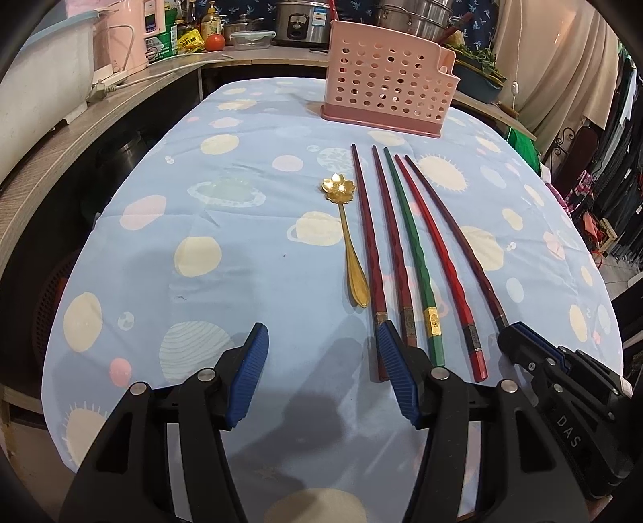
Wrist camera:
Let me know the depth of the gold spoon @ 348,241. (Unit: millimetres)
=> 174 mm.
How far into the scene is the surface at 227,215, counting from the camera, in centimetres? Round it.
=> 18 cm.
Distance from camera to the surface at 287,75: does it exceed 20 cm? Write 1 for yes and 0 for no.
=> 1
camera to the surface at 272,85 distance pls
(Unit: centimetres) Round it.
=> 39 cm.
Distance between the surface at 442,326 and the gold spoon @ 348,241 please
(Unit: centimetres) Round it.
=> 9 cm.
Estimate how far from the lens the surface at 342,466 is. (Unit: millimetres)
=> 92 mm.
